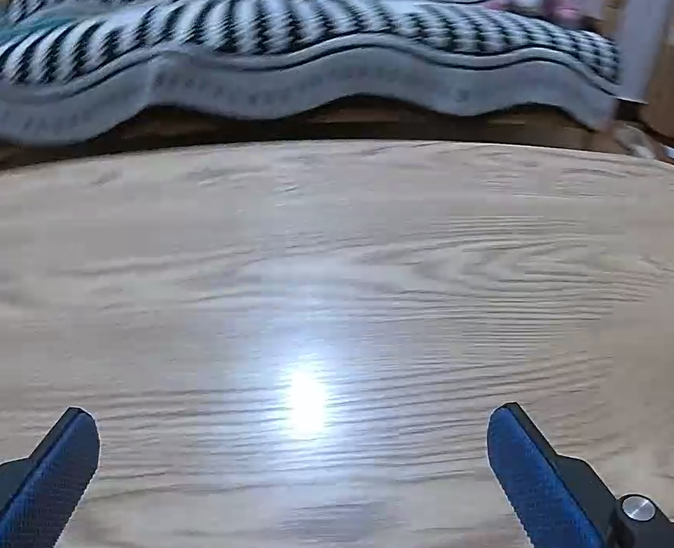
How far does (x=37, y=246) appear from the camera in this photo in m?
0.332

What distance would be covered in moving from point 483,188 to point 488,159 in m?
0.064

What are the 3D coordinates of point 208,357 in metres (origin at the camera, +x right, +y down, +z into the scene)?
(-0.072, 0.047, 0.262)

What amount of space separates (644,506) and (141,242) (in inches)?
13.66

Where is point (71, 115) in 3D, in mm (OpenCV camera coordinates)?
(-511, -314, 801)

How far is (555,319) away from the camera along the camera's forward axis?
299 millimetres

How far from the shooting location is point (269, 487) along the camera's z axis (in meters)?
0.206

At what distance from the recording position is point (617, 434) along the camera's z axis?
23.0 centimetres

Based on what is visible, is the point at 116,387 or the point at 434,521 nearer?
the point at 434,521

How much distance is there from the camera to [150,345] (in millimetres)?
266

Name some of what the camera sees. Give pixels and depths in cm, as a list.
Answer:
- black-and-white patterned cover [271,33]: 82.7 cm
- light wooden table [287,253]: 33.8 cm

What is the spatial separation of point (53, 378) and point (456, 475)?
0.226m

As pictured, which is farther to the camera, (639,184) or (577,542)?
(639,184)

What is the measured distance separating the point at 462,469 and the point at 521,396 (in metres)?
0.061

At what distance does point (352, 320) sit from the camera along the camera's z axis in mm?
291

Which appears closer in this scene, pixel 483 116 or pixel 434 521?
pixel 434 521

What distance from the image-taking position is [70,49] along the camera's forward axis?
771 mm

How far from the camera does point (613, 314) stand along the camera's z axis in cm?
30.5
